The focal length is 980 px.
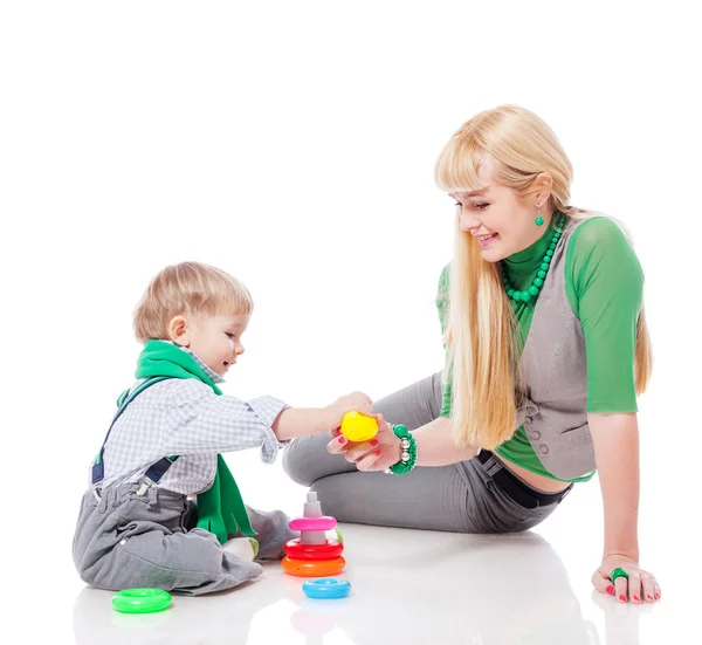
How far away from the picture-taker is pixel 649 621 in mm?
1905

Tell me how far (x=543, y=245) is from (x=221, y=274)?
77cm

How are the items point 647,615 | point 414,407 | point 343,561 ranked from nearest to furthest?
point 647,615 < point 343,561 < point 414,407

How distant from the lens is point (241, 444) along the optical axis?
2057 mm

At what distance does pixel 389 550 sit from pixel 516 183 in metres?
0.98

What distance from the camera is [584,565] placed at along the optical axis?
2.38 metres

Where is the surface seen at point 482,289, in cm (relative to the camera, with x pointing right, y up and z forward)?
(32, 8, 241)

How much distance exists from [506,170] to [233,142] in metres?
2.33

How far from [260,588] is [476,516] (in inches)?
29.1

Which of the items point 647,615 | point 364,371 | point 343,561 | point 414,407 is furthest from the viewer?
point 364,371

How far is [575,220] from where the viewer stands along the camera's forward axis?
230 cm

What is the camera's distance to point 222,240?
167 inches

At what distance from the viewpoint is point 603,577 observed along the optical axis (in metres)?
2.08

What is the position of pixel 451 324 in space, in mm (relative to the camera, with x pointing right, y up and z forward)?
(256, -6, 2504)

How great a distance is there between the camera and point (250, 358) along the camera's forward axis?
421 centimetres

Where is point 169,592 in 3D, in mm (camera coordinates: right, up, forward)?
(-389, -579, 2096)

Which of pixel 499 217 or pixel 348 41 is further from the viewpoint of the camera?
pixel 348 41

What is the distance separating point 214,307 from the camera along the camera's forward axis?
7.57ft

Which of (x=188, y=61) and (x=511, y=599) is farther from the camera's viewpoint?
(x=188, y=61)

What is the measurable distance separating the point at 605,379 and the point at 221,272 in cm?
93

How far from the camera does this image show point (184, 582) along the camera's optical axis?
6.75 ft

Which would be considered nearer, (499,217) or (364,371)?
(499,217)

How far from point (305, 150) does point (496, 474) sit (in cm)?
221
